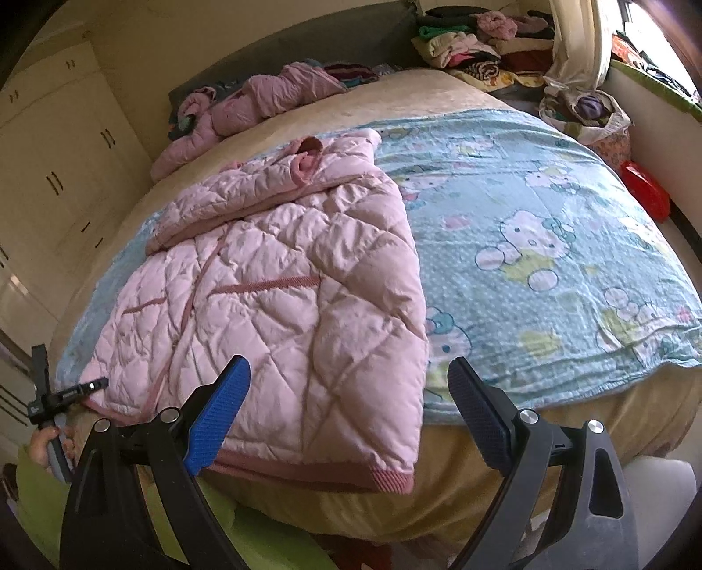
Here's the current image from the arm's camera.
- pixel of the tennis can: Not in frame.
- range to point <578, 301>: 17.8 cm.
- line length the light blue cartoon-print blanket located at <549, 246> to point <358, 140>: 34.6 cm.
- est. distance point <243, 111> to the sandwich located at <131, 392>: No sandwich visible.
